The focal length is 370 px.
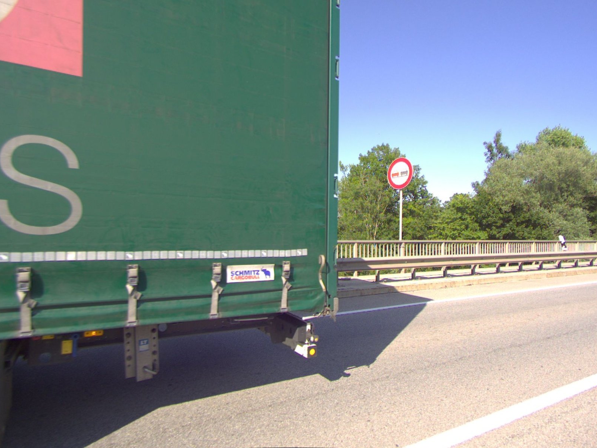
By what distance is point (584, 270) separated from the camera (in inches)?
538

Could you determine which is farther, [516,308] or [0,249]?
[516,308]

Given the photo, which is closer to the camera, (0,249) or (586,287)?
(0,249)

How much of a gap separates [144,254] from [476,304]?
6.89 meters

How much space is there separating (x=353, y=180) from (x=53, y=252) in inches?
90.0

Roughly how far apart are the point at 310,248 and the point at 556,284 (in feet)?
33.3

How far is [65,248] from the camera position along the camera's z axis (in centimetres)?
215

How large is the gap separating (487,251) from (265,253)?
10.5m

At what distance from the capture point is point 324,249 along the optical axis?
3.19 meters

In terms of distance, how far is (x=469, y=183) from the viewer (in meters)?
52.1

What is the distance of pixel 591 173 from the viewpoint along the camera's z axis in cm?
3783

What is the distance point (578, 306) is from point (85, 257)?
8569 mm

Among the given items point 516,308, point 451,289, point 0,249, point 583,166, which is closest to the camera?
point 0,249

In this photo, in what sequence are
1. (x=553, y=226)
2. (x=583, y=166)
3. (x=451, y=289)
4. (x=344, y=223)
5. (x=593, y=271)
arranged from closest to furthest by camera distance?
1. (x=344, y=223)
2. (x=451, y=289)
3. (x=593, y=271)
4. (x=583, y=166)
5. (x=553, y=226)

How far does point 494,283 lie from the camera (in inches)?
399

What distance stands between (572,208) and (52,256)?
46.3m

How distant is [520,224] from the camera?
127 feet

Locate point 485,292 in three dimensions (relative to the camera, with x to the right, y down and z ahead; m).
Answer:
(4.43, 1.55, 8.73)

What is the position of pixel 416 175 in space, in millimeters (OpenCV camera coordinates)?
(20709, -8177, 65037)

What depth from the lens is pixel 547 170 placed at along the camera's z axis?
120ft

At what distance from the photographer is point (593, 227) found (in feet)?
128

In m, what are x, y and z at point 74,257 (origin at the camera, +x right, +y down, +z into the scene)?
(-1.32, 0.19, 2.15)

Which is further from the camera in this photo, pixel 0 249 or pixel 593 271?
pixel 593 271
